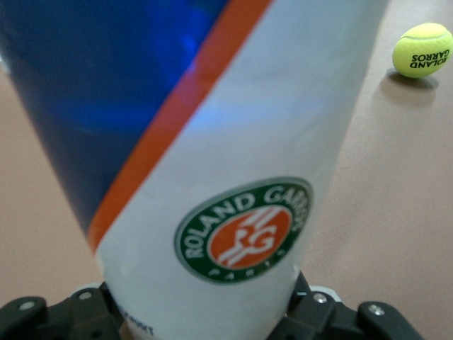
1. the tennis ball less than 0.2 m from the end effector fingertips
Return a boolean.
false
